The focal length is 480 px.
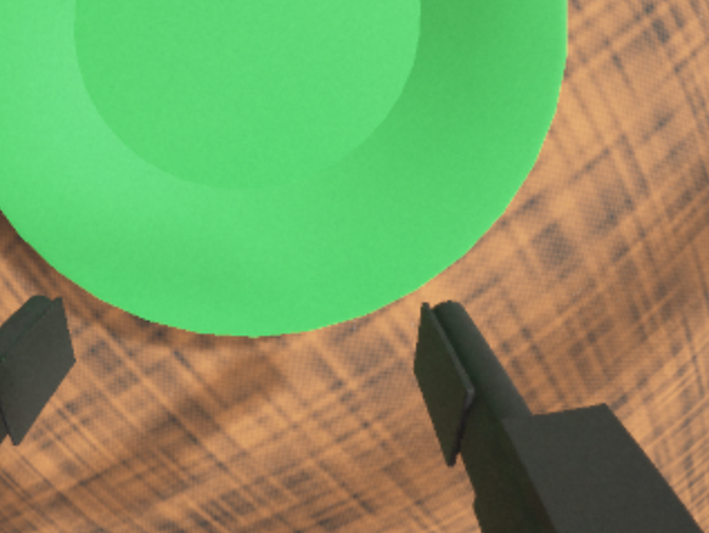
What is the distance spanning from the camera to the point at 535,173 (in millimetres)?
146

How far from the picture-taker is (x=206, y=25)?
0.119m

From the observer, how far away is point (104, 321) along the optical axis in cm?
14.9

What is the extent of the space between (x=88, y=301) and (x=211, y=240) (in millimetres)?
55

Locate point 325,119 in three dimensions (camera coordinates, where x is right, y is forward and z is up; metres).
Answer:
(-0.008, 0.131, 0.041)

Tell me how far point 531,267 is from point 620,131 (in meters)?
0.056

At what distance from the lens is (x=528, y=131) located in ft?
0.402

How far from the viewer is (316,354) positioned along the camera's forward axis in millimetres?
159

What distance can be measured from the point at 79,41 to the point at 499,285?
15.5 centimetres

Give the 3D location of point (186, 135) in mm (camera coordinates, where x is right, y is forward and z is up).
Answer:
(-48, 128, 37)

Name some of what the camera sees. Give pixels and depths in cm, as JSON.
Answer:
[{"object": "plate", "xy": [256, 57], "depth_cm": 12.3}]

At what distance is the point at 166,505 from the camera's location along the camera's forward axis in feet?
0.590

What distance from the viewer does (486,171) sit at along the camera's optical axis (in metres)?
0.127

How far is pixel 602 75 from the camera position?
137 millimetres
